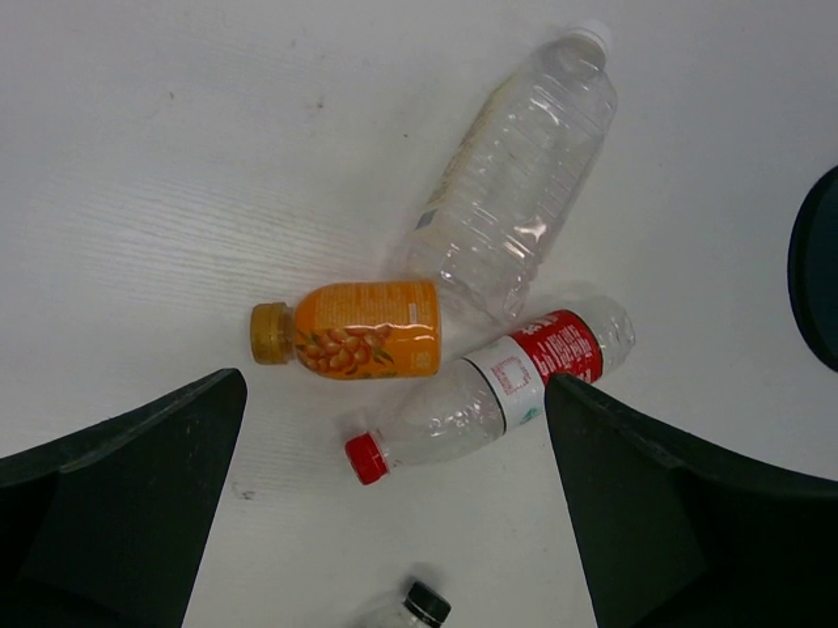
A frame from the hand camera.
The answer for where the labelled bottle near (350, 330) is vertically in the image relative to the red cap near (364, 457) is up.
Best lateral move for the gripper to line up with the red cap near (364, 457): left.
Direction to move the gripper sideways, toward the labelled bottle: left.
